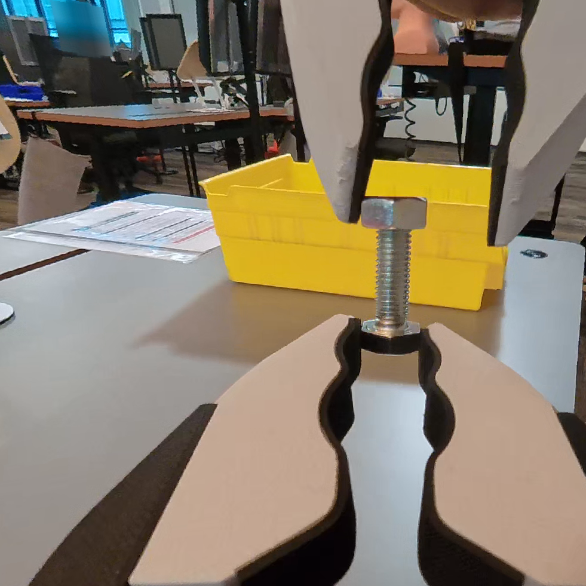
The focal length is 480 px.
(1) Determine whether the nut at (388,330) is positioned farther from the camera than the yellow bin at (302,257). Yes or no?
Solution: no
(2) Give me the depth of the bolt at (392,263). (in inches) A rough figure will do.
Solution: The bolt at (392,263) lies at roughly 5in from the camera.
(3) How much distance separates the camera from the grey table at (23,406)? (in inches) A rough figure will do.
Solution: The distance between the lens and the grey table at (23,406) is 14in.
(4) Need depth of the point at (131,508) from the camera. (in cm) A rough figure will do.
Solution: The point at (131,508) lies at roughly 8cm from the camera.
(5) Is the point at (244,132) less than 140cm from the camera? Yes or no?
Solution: no
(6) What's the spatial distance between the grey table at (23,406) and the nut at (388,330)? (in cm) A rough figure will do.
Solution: From the grey table at (23,406) to the nut at (388,330) it is 31cm.
